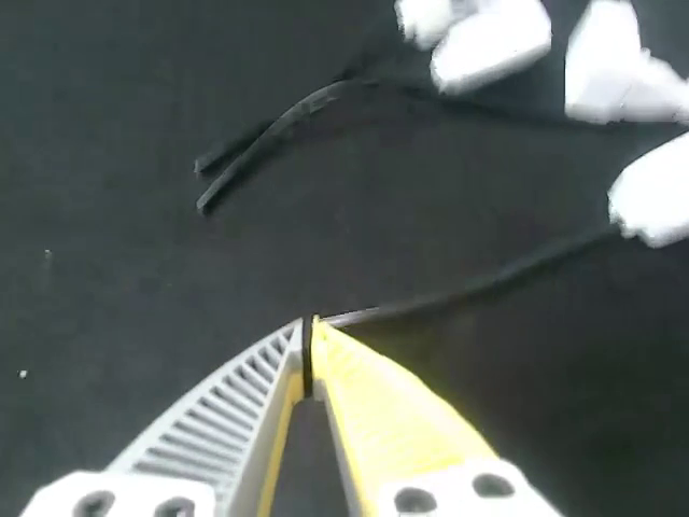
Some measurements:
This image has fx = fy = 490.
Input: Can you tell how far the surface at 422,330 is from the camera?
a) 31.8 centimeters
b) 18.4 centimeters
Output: b
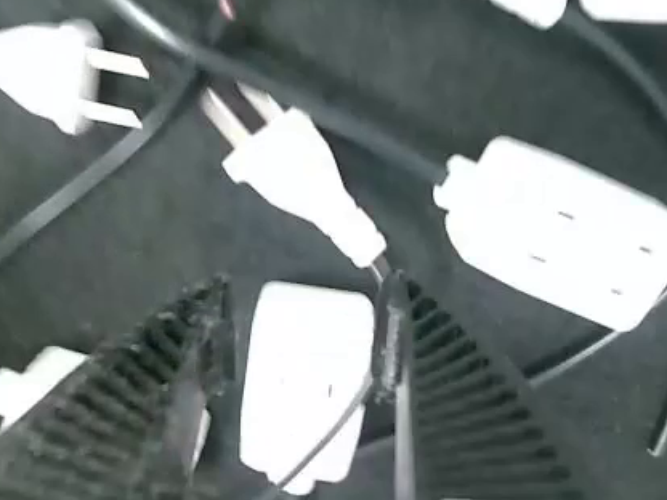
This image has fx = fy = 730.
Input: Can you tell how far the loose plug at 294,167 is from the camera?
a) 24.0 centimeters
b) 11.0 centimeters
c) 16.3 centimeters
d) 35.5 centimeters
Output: c
